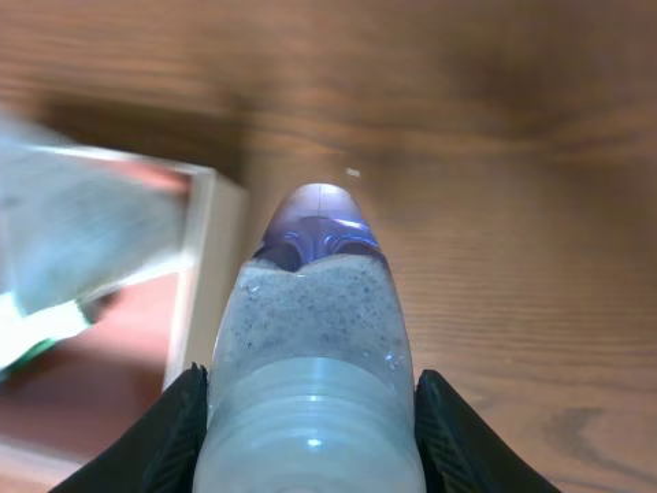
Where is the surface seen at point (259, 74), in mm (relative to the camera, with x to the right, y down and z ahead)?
(-54, -133, 342)

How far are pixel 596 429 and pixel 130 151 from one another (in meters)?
0.408

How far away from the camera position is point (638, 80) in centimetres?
32.5

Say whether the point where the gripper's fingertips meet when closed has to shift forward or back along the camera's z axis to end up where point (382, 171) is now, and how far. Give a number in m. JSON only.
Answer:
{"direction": "forward", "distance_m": 0.240}

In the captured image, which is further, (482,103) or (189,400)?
(482,103)

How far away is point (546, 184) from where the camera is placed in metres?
0.328

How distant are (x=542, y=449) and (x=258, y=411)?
326mm

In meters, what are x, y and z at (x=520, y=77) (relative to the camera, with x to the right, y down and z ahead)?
(0.141, -0.125, 0.330)

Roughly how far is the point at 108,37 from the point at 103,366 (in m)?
0.264

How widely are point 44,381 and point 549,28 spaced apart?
476mm

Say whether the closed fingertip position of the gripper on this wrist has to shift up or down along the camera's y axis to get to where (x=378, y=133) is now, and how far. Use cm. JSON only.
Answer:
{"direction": "up", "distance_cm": 11.9}

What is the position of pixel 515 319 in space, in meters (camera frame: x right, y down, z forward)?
(0.136, 0.054, 0.329)

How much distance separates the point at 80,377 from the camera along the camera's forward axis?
0.348 metres

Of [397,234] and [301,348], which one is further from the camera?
[397,234]

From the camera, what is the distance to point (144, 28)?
34.8 centimetres

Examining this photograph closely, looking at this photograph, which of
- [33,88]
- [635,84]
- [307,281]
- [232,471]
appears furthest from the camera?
[33,88]

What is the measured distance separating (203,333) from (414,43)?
0.260 m

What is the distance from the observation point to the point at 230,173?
1.124 feet

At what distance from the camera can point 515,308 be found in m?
0.329

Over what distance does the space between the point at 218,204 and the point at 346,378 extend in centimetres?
22.1

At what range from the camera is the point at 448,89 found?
333 millimetres

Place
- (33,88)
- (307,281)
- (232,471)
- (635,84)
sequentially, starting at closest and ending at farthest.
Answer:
(232,471) → (307,281) → (635,84) → (33,88)

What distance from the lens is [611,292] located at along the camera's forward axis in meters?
0.325

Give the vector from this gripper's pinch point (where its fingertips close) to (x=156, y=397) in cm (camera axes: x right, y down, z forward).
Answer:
(-13.2, 8.5, 24.9)

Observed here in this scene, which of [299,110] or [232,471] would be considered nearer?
[232,471]

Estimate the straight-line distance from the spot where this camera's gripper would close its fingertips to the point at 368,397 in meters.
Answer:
0.021

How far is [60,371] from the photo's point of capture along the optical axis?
348 mm
